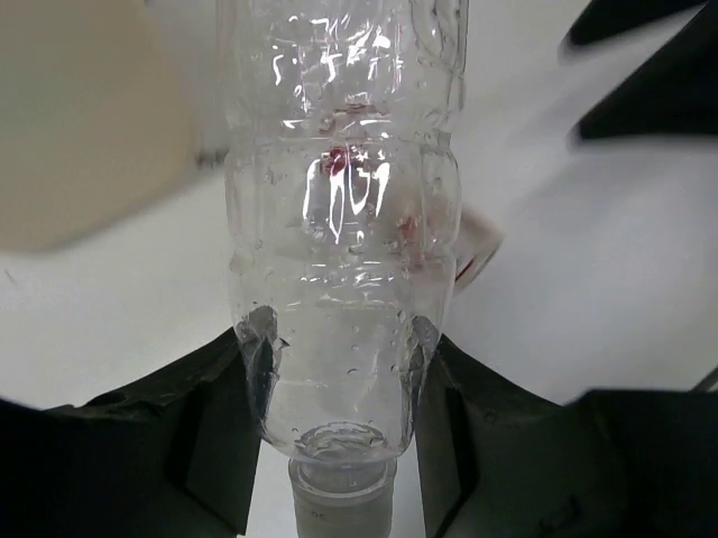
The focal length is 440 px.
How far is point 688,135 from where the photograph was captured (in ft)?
0.635

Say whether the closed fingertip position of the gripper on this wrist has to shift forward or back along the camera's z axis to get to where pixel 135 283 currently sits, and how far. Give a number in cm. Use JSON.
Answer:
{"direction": "forward", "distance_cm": 19.1}

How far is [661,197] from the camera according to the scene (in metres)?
0.420

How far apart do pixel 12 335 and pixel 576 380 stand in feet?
1.450

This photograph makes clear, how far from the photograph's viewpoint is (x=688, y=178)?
0.429 m

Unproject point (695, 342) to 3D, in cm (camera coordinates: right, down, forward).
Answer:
(30.1, 6.2, 39.0)

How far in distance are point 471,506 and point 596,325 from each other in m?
0.366

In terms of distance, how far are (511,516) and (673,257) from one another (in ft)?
1.465

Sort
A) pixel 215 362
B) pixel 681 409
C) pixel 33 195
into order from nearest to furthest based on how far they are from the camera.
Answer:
pixel 681 409
pixel 215 362
pixel 33 195

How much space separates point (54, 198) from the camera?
1.075ft

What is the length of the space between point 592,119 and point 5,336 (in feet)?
1.323

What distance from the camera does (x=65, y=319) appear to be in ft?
1.074

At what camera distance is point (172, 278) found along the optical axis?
1.130 ft

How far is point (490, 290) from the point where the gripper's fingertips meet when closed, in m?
0.256

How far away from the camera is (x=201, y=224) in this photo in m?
0.357

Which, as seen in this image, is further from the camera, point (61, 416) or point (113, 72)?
point (113, 72)

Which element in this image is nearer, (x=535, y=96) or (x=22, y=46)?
(x=22, y=46)

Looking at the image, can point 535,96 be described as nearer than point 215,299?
No

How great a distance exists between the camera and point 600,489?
0.122 feet

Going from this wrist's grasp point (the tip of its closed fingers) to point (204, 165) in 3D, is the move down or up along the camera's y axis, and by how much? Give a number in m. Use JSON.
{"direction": "up", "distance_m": 0.107}

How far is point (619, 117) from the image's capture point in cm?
19.4

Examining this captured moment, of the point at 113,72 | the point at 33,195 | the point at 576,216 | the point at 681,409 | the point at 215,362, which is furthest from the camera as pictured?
the point at 576,216

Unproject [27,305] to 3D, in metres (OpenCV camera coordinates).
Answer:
(-0.248, 0.024, 0.326)

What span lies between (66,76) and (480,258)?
365mm

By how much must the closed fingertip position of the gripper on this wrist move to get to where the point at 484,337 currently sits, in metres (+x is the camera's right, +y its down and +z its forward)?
(0.110, 0.037, 0.217)

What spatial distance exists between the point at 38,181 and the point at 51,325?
11.0cm

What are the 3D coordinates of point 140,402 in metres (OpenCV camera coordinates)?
(-0.035, 0.021, 0.070)
